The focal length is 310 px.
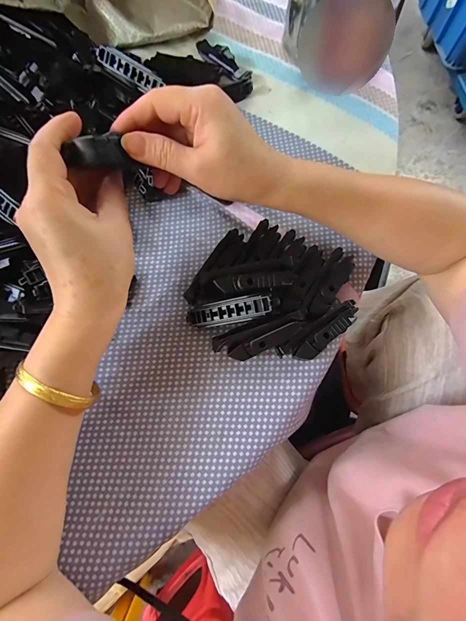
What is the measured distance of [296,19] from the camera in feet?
1.002

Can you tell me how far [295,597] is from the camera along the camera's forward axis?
201 millimetres

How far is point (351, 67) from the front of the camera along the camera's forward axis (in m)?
0.317

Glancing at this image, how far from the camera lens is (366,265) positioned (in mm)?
293

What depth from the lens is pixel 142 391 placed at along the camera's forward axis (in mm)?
260

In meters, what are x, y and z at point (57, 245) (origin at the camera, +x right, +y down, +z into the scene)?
(-0.104, -0.039, 0.183)

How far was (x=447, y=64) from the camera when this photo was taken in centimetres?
128.5

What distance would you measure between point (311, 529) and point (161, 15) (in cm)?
54.9

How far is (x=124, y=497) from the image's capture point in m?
0.239

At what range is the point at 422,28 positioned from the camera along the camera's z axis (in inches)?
56.77

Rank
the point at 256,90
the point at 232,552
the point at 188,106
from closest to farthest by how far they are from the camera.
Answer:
the point at 188,106, the point at 232,552, the point at 256,90

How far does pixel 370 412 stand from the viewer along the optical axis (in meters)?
0.427

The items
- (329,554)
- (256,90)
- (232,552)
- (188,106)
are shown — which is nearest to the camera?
(188,106)

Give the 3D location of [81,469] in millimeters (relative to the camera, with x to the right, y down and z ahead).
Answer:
(-120, 127, 245)

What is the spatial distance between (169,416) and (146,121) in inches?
8.69

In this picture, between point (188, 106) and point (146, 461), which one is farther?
point (146, 461)

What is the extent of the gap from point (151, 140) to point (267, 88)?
223 mm

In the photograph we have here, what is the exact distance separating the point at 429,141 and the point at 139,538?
173.7 centimetres

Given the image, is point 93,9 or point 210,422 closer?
point 210,422

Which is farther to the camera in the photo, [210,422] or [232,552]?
[232,552]

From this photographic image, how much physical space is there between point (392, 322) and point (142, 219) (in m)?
0.313

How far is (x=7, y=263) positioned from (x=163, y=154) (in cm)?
16.3

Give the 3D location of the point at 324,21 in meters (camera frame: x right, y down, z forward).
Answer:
(0.088, -0.278, 0.297)
